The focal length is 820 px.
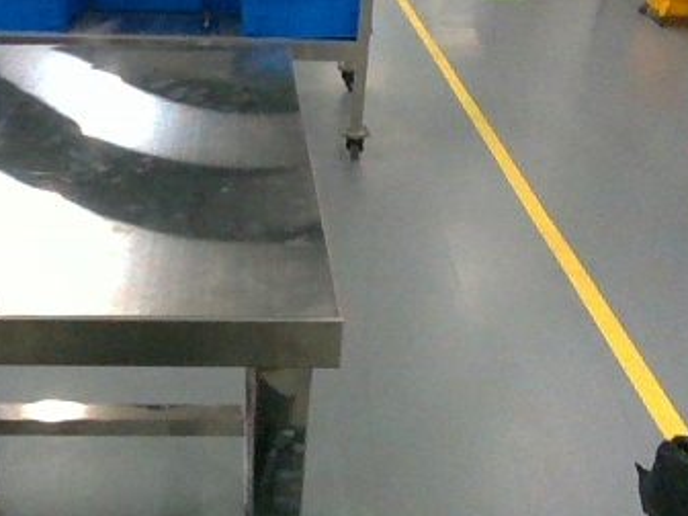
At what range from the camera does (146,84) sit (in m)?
0.892

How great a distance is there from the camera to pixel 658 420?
1706 mm

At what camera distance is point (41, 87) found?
2.844 ft

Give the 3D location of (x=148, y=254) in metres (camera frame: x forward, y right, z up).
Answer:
(0.555, -0.135, 0.002)

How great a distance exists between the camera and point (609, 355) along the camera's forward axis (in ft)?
6.210

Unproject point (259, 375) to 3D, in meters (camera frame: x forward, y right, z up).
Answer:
(0.524, -0.055, -0.076)

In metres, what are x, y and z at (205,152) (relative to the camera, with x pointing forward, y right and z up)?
(0.729, -0.125, 0.094)

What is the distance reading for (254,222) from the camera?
0.611 metres

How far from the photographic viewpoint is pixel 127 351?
0.494 meters

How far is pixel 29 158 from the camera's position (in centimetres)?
69.3

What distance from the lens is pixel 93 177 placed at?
0.669m

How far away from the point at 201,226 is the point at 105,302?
0.119 metres

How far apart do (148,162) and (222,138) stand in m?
0.090

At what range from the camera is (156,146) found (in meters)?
0.733
